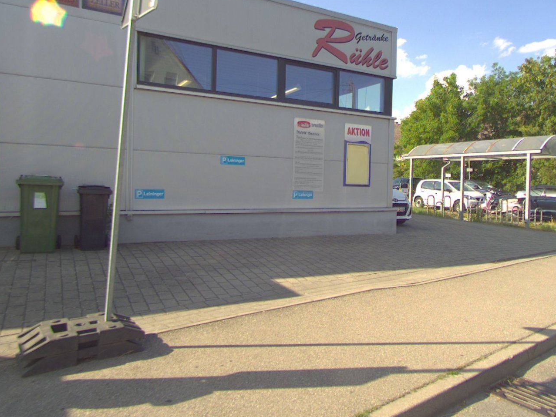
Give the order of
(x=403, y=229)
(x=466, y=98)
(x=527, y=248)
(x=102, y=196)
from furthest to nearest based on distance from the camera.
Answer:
(x=466, y=98) → (x=403, y=229) → (x=527, y=248) → (x=102, y=196)

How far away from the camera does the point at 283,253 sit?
7174 millimetres

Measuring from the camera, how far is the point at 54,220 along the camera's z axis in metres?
6.29

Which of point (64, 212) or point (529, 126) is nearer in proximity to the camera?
point (64, 212)

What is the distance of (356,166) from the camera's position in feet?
31.5

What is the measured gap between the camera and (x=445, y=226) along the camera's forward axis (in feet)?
39.6

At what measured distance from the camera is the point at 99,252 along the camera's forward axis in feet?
20.9

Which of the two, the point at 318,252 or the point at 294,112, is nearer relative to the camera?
the point at 318,252

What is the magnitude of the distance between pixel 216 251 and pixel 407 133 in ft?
113

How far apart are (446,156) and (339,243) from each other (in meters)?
13.2

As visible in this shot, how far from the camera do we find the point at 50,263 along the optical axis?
18.5 ft

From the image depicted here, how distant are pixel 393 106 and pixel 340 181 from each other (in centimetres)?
230

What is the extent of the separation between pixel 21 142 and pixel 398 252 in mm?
6529

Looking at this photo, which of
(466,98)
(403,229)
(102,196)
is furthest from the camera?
(466,98)

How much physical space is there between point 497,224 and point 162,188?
10.8 meters

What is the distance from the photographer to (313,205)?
360 inches

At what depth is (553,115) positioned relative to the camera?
3279 cm

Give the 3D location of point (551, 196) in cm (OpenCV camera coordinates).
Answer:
(1048, -43, 1619)

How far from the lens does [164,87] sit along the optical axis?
24.7ft

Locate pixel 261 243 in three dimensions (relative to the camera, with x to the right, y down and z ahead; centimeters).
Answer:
(-29, 60, 773)

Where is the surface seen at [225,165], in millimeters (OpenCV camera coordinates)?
(-997, -787, 8237)

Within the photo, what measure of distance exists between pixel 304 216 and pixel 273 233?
0.79m
